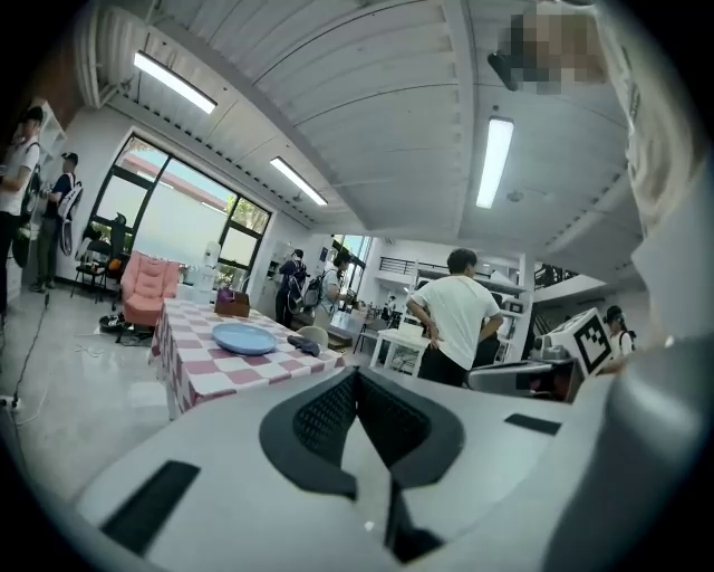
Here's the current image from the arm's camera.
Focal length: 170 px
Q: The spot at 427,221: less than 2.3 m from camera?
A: No.
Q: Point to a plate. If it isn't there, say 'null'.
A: 244,339
